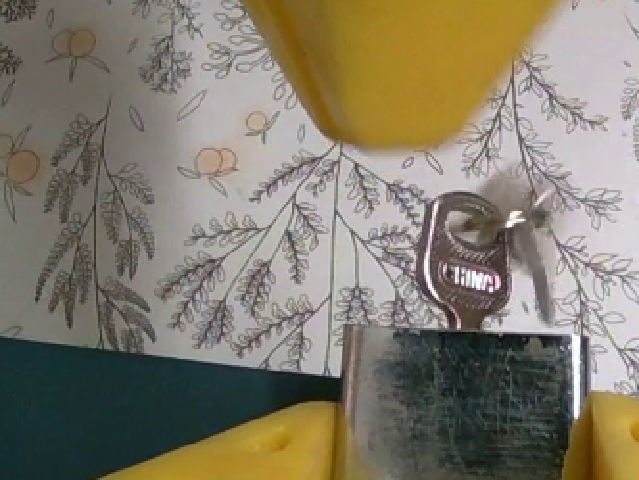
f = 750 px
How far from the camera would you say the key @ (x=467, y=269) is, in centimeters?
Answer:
9.7 cm
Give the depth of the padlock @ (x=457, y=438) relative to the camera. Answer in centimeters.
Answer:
8.4 cm
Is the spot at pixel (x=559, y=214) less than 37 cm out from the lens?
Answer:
Yes
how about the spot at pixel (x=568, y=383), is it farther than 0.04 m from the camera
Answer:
Yes
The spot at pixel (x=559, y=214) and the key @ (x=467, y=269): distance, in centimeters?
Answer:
14.9 cm
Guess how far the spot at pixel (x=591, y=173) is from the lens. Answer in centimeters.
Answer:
23.6 cm
